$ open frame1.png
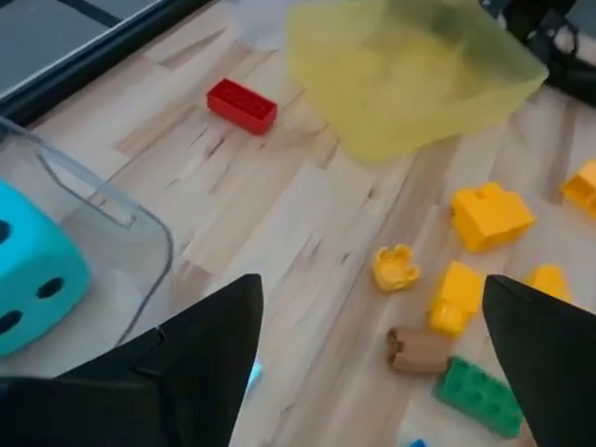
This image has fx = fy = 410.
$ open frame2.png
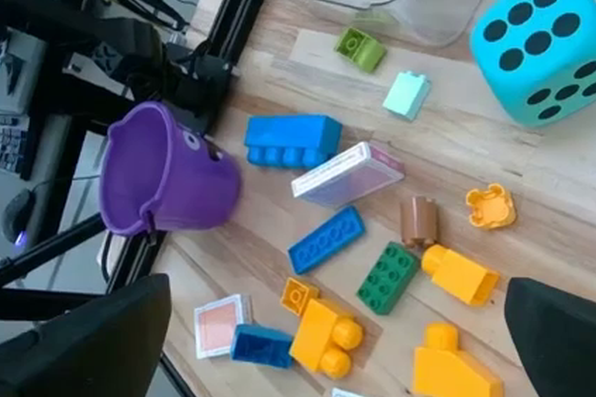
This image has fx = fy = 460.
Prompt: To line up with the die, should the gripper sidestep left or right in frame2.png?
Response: right

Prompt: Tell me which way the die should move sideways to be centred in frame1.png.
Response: right

